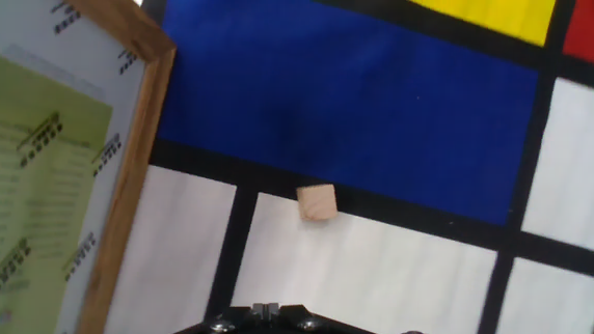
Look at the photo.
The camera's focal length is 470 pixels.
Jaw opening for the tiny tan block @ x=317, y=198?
Roughly 3.1 centimetres.

